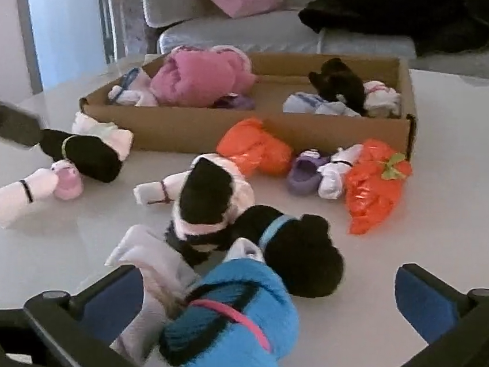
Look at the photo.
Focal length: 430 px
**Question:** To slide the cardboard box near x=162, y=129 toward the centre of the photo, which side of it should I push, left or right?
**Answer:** left

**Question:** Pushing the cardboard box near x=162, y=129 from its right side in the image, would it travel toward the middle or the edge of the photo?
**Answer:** the edge

